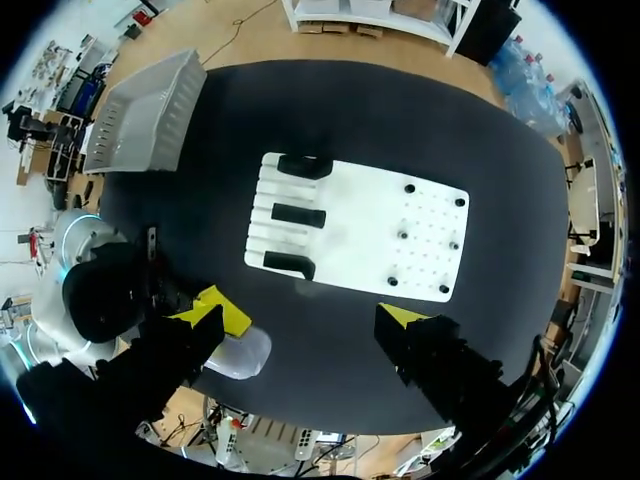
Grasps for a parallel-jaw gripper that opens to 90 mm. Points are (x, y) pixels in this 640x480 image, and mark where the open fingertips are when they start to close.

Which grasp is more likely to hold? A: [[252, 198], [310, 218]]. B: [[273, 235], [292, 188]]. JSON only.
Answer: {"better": "B", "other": "finger_hits_object"}

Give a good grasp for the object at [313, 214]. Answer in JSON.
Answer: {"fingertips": [[297, 232], [304, 199]]}

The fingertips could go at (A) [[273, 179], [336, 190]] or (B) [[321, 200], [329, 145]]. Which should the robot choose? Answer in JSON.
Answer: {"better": "B", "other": "slips"}

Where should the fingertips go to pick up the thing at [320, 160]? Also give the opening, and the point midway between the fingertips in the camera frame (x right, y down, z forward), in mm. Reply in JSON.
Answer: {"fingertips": [[303, 187], [310, 152]], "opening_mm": 46, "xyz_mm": [-1, -79, 256]}

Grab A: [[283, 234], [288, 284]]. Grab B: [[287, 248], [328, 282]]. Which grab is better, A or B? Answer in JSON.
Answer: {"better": "A", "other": "slips"}

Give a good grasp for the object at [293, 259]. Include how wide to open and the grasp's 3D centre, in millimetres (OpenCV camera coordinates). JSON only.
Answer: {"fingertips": [[289, 277], [295, 245]], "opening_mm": 41, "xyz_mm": [-18, 36, 262]}

